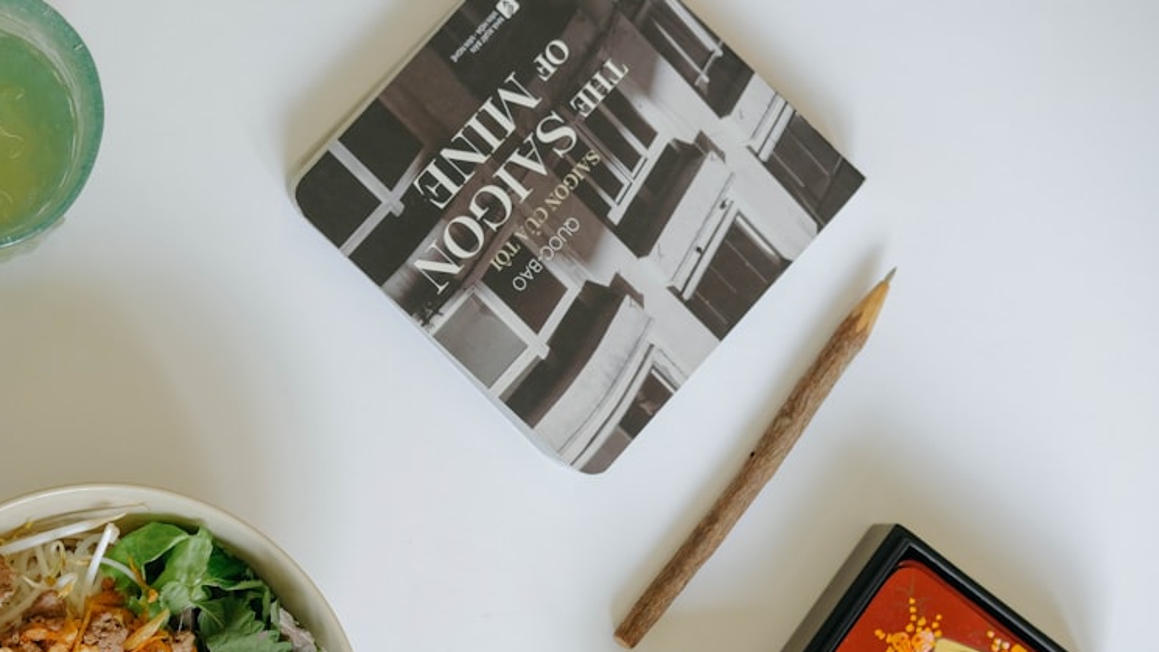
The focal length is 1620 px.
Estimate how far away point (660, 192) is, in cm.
56.6
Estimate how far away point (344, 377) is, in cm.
56.1
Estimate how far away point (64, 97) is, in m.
0.52
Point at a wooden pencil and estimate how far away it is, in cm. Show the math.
Position in the image: (756, 464)
Edge pixels: (623, 644), (893, 271)
Size in pixels = √((893 − 623)² + (644 − 271)²) = 460 px
Actual size ≈ 16.2 cm
Depth = focal length × actual size / size in pixels = 1620 × 16.2 / 460 = 57.1 cm
